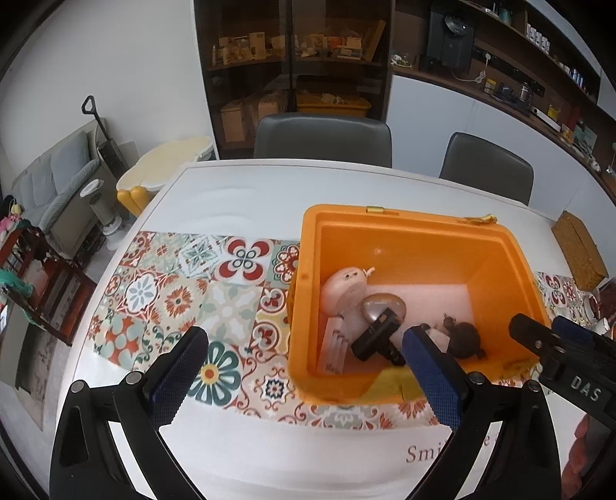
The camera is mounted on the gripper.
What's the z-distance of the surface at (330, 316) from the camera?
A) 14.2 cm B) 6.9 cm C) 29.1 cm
C)
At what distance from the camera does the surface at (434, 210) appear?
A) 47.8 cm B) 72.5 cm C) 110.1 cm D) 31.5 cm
A)
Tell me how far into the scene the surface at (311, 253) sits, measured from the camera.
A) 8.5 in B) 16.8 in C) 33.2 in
A)
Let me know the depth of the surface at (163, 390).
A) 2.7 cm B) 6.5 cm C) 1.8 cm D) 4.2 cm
B)
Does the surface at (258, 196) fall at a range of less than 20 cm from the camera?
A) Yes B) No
B)
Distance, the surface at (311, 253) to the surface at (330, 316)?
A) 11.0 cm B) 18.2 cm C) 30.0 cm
A)
